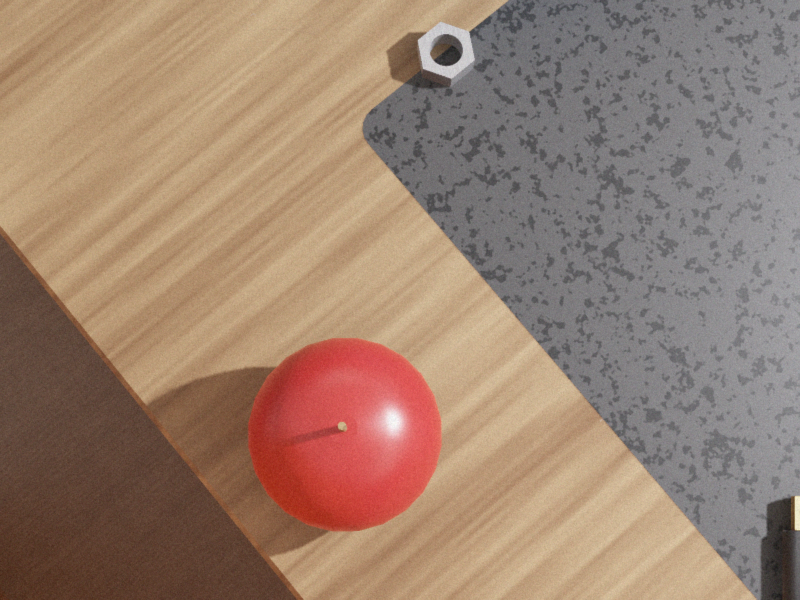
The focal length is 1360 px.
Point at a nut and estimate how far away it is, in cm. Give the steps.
Position in the image: (453, 39)
Endpoints: (417, 44), (473, 64)
Size in the image = √((473 − 417)² + (64 − 44)²) = 59 px
Actual size ≈ 2.2 cm
Distance = focal length × actual size ÷ size in the image = 1360 × 2.2 ÷ 59 = 50.7 cm
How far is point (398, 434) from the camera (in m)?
0.431
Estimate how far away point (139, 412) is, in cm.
113.7
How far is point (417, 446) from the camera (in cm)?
43.6
